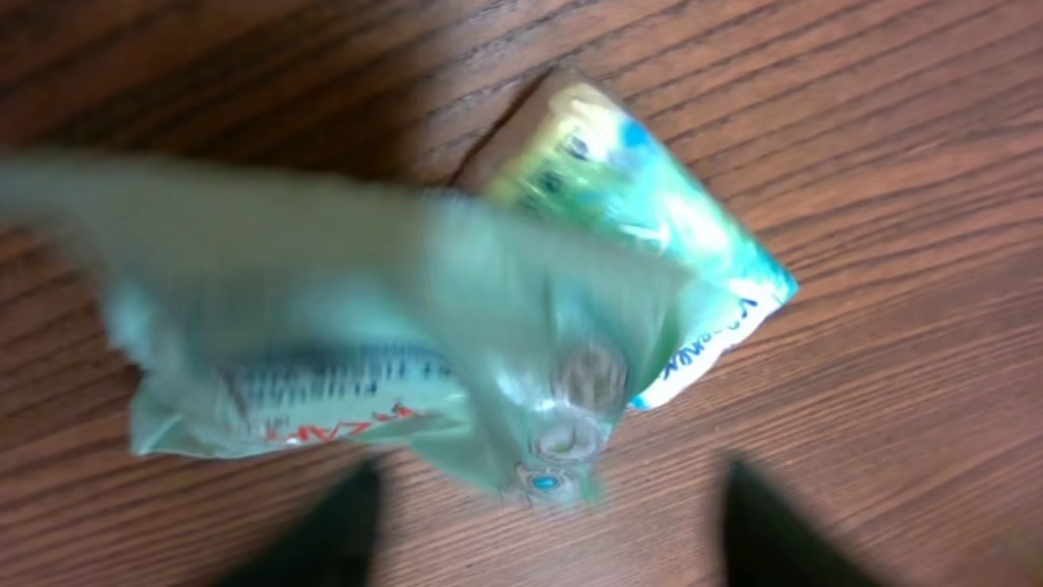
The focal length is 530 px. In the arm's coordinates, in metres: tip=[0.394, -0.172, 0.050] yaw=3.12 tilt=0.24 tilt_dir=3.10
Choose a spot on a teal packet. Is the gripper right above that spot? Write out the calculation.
Teal packet: at (334, 308)
Where the gripper would land: (508, 452)
Offset right in the picture ≈ -0.031 m
Offset up in the picture ≈ 0.024 m
Picture right, in the arm's axes = (cos(yaw), sin(yaw)) = (cos(3.12), sin(3.12)) = (-1.000, 0.022)
Picture up, in the arm's axes = (-sin(yaw), cos(yaw)) = (-0.022, -1.000)
Move = offset right × picture right + offset up × picture up = -0.031 × (-1.000, 0.022) + 0.024 × (-0.022, -1.000) = (0.030, -0.025) m
New position = tip + move = (0.394, -0.172) + (0.030, -0.025) = (0.424, -0.197) m
Length of the move = √(0.030² + (-0.025)²) = 0.039 m
Lined up (within 0.02 m)? 0.039 ≥ 0.02, so no
